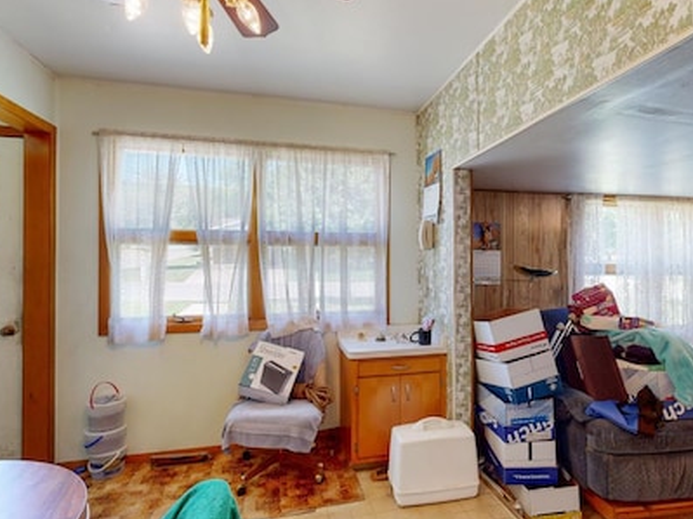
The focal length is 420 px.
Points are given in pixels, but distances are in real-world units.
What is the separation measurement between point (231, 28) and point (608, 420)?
2906 millimetres

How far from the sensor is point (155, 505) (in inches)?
103

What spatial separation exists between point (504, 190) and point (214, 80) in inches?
89.6

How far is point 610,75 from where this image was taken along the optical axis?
1.22m

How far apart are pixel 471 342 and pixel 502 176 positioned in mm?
1178

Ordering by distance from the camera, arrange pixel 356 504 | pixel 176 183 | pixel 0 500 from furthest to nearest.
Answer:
1. pixel 176 183
2. pixel 356 504
3. pixel 0 500

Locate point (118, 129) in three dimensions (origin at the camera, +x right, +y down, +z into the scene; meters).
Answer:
(-1.47, -0.88, 3.12)

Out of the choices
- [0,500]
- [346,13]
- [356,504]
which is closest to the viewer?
[0,500]

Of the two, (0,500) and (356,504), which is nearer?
(0,500)

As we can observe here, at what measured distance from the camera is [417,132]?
329 cm

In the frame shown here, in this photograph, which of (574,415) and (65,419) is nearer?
(574,415)

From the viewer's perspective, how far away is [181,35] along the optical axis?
7.86ft

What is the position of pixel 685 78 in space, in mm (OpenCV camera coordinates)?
(1120, -600, 1207)

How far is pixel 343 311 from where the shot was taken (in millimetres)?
3205

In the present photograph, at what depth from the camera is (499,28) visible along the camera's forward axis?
6.50 feet

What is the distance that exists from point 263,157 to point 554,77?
7.09 ft

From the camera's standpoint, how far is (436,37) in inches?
84.6

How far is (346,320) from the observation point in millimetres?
3217

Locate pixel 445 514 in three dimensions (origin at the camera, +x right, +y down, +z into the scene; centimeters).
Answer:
(55, 138, 223)

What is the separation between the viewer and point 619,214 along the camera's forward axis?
11.7ft

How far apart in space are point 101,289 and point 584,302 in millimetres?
3507

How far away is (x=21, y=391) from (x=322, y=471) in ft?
6.45

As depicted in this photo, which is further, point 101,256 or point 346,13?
point 101,256
